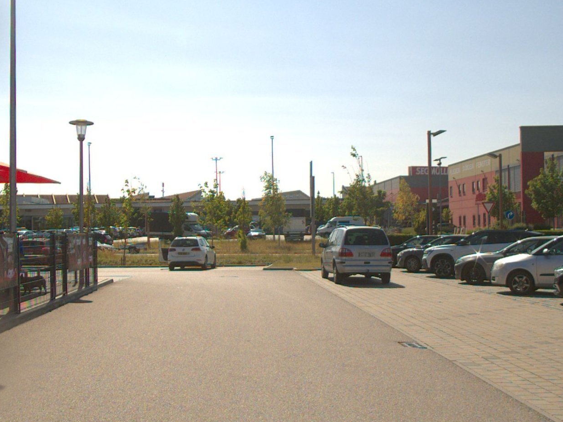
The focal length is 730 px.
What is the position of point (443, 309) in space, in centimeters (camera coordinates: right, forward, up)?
(327, 1507, -190)

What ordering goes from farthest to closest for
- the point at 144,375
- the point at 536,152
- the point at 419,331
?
the point at 536,152 → the point at 419,331 → the point at 144,375

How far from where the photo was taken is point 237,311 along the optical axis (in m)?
14.0

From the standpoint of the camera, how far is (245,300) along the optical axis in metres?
16.3

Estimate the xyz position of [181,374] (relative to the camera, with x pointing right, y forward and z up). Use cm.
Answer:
(-105, 757, -163)

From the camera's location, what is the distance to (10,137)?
39.5ft

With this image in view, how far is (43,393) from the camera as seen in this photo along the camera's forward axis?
6.46 metres

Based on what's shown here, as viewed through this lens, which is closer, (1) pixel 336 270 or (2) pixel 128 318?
(2) pixel 128 318

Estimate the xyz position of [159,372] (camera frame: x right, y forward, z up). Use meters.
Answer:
(-1.29, 7.64, -1.63)

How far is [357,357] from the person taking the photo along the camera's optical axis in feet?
29.8

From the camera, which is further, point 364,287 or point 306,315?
point 364,287

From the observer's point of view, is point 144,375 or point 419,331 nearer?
point 144,375

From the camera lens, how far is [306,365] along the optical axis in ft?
27.7

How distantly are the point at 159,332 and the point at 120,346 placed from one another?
1412 millimetres

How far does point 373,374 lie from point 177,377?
7.03 ft

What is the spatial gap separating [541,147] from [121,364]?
7878 centimetres

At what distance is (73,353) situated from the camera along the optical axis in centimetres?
864

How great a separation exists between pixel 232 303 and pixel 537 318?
604 centimetres

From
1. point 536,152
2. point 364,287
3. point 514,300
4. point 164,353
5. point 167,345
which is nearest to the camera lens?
point 164,353

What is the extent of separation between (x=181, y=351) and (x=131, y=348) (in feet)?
2.09

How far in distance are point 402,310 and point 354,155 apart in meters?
27.6

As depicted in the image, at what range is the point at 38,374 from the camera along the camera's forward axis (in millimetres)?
7343

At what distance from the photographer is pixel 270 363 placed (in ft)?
27.8
